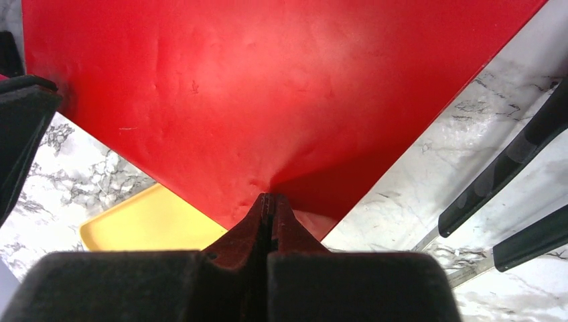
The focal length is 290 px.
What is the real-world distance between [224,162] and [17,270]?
761mm

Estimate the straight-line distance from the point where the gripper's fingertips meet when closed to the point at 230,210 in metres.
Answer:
0.029

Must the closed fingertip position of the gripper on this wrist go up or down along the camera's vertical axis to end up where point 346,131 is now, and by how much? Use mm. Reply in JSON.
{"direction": "up", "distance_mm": 32}

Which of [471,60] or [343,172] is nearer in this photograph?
[471,60]

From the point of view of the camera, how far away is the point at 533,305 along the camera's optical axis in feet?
0.626

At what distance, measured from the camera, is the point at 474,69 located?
0.098 m

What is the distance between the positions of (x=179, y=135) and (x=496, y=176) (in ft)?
0.537

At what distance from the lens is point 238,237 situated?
0.290ft

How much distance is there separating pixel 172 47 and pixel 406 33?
0.102 metres

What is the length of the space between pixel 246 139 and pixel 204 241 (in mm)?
196

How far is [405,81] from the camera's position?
10.6 centimetres

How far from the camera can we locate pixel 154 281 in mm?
32

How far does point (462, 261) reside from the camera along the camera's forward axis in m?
0.197

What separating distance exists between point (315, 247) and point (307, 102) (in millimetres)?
64

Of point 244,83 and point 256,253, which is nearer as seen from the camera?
point 256,253

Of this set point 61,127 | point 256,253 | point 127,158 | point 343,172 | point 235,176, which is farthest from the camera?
point 61,127

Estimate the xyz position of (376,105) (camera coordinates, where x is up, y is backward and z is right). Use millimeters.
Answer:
(22, -113, 35)

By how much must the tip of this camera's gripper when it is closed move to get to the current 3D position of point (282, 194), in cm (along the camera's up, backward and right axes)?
(0.4, 0.9, 0.4)

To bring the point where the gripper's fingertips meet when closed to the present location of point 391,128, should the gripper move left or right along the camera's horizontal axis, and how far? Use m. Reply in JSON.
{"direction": "right", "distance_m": 0.047}

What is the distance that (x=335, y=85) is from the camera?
0.116m

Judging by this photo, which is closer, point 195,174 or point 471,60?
point 471,60

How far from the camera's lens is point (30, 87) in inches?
6.00

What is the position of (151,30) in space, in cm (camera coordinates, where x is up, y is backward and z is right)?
(6.2, -13.5, -6.3)

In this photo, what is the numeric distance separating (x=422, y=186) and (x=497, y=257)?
2.20 inches

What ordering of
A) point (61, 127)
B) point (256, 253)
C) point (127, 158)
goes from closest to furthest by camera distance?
point (256, 253) → point (127, 158) → point (61, 127)

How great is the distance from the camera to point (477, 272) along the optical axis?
0.196 metres

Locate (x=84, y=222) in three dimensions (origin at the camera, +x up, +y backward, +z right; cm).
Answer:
(-7.7, -37.1, -25.9)
